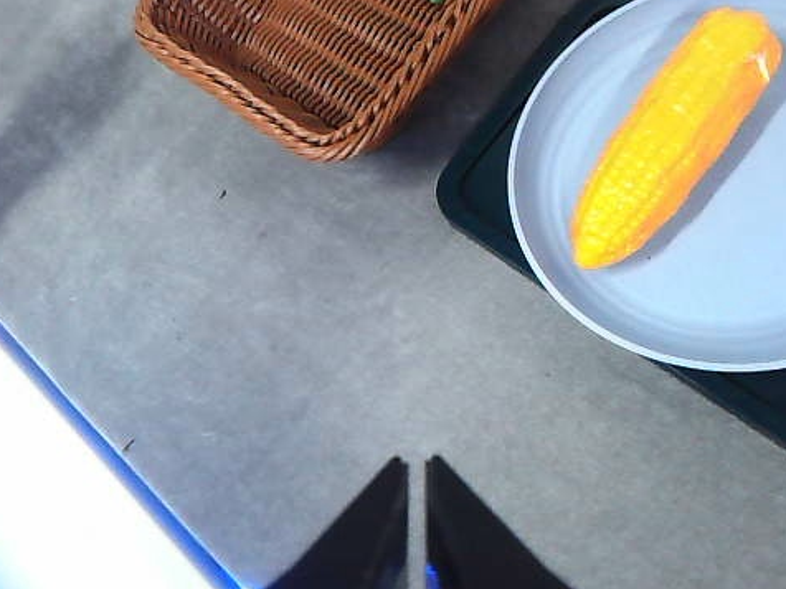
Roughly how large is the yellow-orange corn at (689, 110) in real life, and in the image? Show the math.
Physical size: about 13.5 cm
Edge pixels: (580, 264), (759, 14)
Size in pixels = sqrt((759 - 580)^2 + (264 - 14)^2) = 307 px
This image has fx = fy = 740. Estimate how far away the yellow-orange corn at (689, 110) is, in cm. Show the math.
Distance from the camera = focal length * physical size / size in pixels = 740 * 13.5 / 307 = 32.5 cm
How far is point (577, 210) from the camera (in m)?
0.35
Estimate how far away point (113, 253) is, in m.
0.47
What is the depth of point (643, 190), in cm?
32.9
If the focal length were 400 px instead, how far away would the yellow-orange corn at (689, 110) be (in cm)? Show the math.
Distance from the camera = focal length * physical size / size in pixels = 400 * 13.5 / 307 = 17.6 cm
